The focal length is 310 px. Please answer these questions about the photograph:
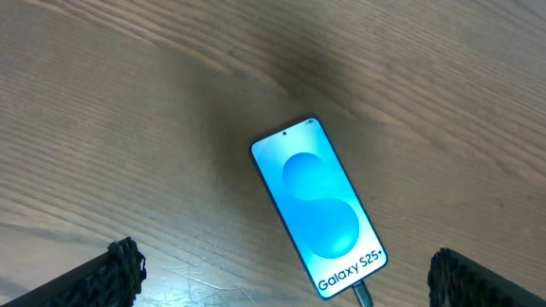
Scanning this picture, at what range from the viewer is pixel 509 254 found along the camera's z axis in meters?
0.306

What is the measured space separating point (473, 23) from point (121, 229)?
0.442 metres

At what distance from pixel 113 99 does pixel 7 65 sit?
0.310ft

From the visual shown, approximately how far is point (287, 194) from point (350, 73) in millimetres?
147

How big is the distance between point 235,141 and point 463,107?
0.832 feet

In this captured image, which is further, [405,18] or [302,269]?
[405,18]

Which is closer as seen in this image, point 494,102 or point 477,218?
point 477,218

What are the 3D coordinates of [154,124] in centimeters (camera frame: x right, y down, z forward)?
(-10.8, -2.7, 28.8)

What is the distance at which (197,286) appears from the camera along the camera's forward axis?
266 millimetres

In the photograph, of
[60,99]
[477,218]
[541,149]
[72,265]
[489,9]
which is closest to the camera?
[72,265]

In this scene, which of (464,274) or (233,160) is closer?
(464,274)

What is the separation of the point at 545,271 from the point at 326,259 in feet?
0.794

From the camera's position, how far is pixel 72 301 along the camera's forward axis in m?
0.071

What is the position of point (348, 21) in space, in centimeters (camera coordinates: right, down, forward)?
(8.3, -14.6, 33.7)

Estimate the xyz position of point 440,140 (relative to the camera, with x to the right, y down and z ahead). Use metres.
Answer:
(0.179, -0.014, 0.322)

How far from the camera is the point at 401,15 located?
0.348 meters

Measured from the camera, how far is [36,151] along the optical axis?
0.272 metres

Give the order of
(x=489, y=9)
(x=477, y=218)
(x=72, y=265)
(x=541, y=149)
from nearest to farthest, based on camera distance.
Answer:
(x=72, y=265) → (x=477, y=218) → (x=541, y=149) → (x=489, y=9)

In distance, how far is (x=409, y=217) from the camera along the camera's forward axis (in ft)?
0.986

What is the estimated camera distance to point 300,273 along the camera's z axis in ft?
0.912

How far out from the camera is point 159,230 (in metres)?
0.271

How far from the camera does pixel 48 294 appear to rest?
2.63 inches

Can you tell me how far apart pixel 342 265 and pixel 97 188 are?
22.7 centimetres
